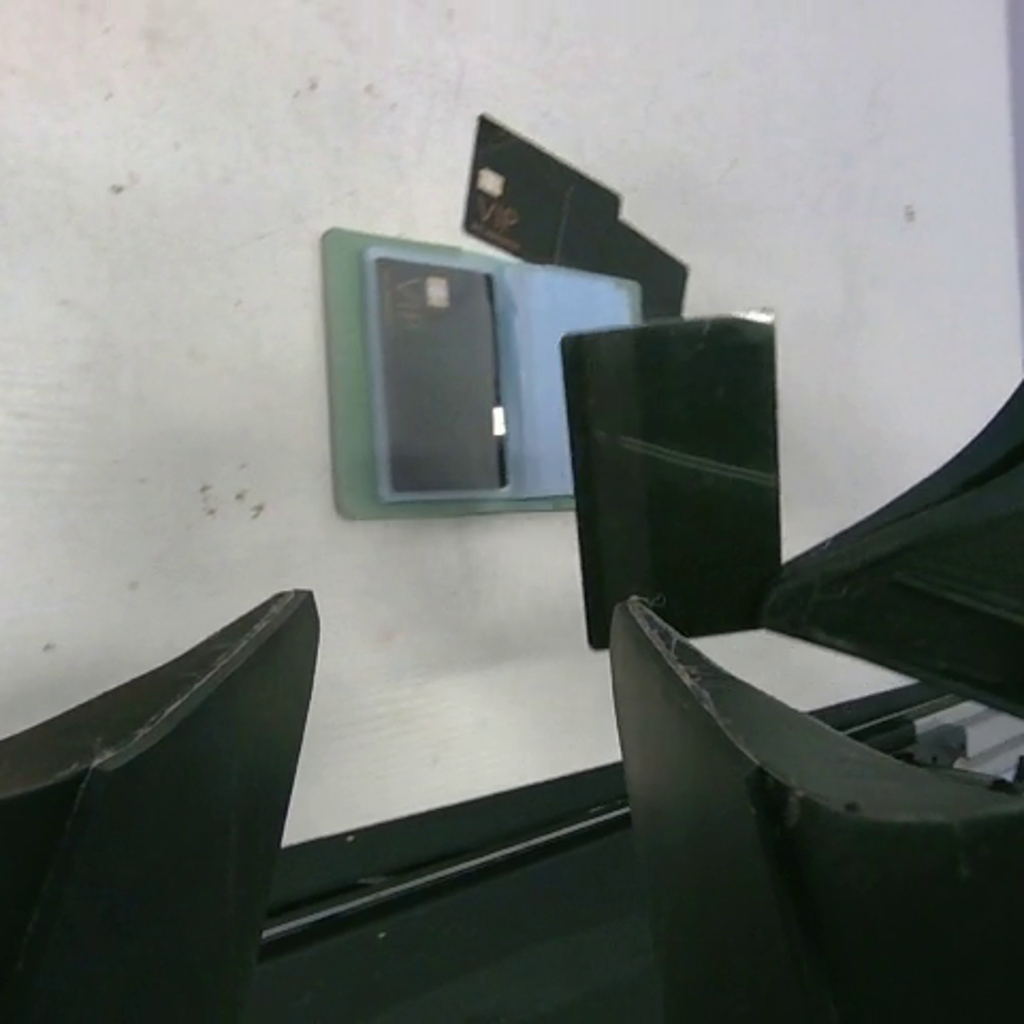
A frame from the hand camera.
If you guide a person facing the camera toward the card holder at 348,385 by clock directions, with 12 straight ahead, is it closer to 3 o'clock or 9 o'clock?
3 o'clock
The credit card at 675,472 would fall on which page of a book spread, right or left, if the image is printed as-is?
right
